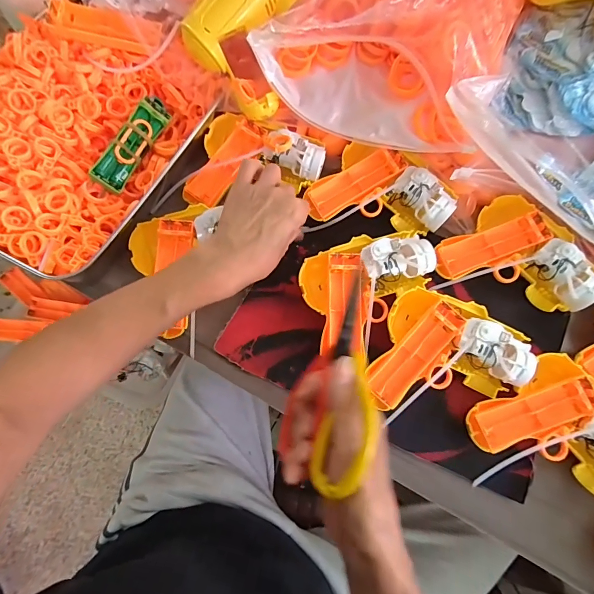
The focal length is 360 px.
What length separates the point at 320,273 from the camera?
0.383m

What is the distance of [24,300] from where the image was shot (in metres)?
0.578

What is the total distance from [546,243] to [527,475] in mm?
228

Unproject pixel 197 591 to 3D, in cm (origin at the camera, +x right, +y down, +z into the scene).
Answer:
(-6.7, 19.9, 24.5)

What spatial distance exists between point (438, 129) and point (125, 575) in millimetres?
468

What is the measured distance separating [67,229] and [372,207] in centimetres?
31.3

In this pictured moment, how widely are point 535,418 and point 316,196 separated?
0.308 meters

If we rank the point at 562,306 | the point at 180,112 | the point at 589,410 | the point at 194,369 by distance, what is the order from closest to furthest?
the point at 589,410 → the point at 562,306 → the point at 180,112 → the point at 194,369

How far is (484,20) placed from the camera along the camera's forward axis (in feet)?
1.105

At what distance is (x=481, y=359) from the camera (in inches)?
13.19

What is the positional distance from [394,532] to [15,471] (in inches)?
10.08

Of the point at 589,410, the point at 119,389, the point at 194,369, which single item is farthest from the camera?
the point at 119,389

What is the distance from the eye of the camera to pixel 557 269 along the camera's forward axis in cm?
36.1

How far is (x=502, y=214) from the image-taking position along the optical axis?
401 millimetres

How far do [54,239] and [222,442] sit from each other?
30.0 centimetres

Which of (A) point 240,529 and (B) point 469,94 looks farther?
(A) point 240,529

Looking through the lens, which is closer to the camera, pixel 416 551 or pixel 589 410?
pixel 589 410

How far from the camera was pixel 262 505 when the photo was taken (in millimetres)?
430

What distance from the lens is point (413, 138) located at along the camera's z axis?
1.251 ft

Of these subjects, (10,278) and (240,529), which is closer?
(240,529)

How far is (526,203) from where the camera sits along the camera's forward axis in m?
0.387

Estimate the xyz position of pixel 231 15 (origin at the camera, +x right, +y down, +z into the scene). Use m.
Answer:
(-0.064, -0.273, 0.351)

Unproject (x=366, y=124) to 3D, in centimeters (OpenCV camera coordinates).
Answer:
(7.5, -18.9, 39.5)
